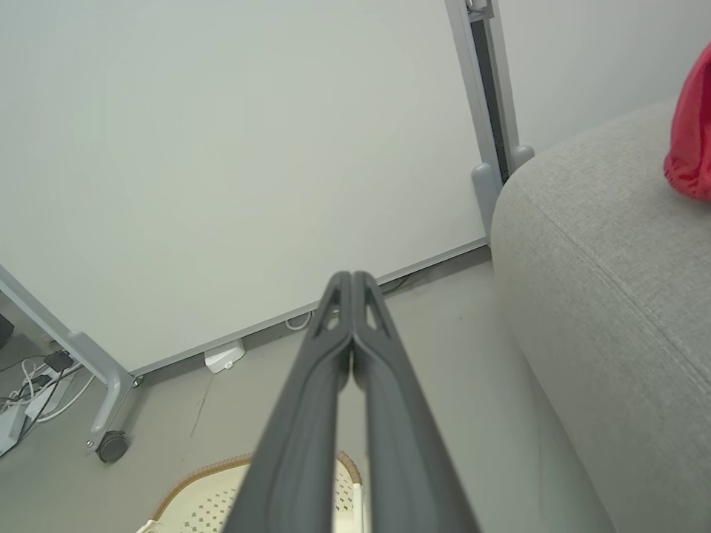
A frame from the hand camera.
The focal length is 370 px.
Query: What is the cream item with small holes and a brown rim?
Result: It looks like a basket.
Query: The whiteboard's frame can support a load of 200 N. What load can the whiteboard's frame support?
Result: It can support 200 N.
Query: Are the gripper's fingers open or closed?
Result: Closed
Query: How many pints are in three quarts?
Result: There are six pints in three quarts.
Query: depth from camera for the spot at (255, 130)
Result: The camera is 60.7 cm from the spot at (255, 130).
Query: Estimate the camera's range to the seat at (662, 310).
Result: Its depth is about 21.3 cm.
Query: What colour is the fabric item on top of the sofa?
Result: It is red.
